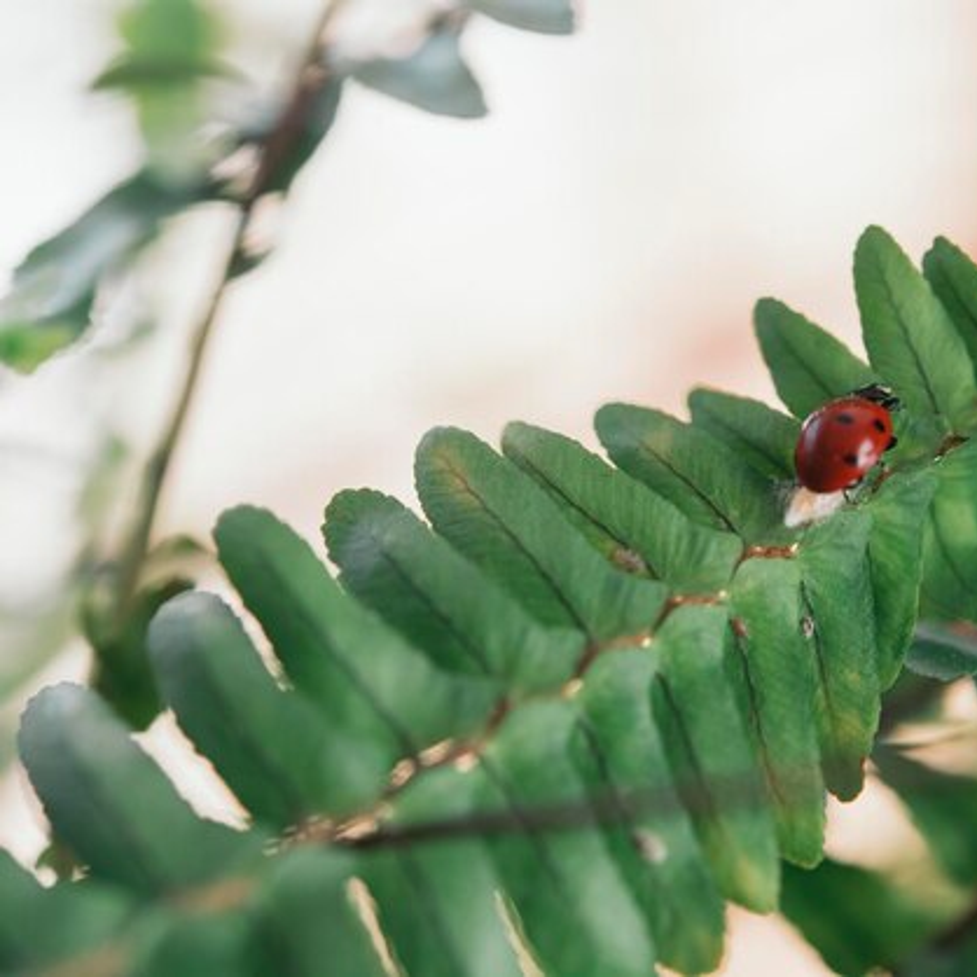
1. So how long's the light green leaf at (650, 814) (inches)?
0.7 in
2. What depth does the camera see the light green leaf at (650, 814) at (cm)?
13.1 cm
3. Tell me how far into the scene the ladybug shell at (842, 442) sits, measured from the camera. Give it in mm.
157 mm
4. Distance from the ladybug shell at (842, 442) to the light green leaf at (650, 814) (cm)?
3.4 cm
